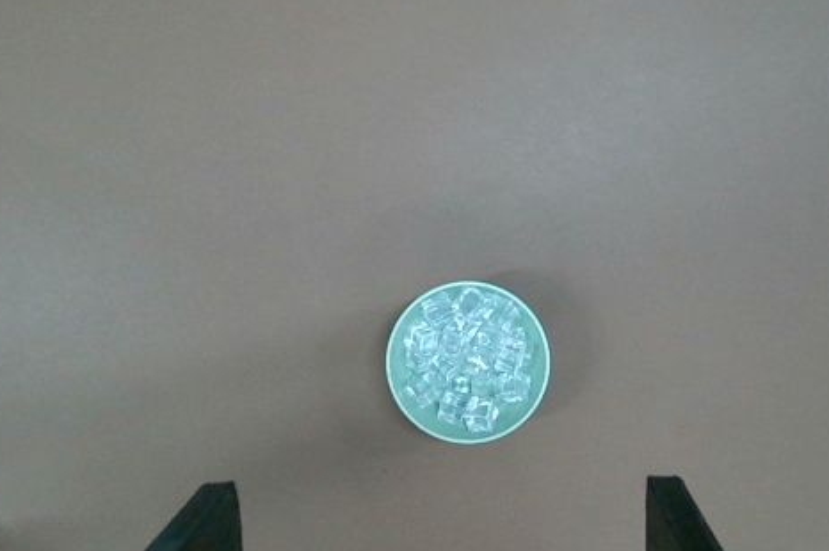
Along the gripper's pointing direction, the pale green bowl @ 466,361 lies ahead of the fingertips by 41 cm.
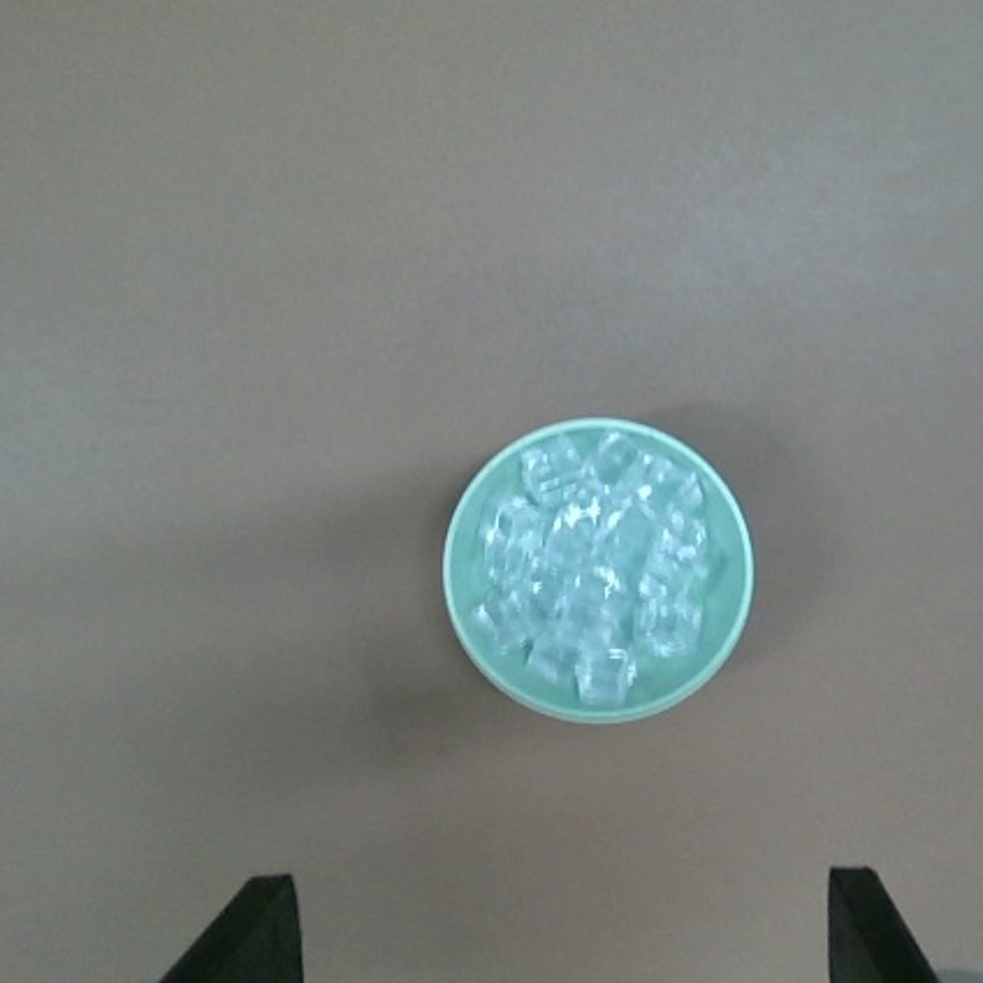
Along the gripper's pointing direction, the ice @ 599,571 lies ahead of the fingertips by 25 cm.
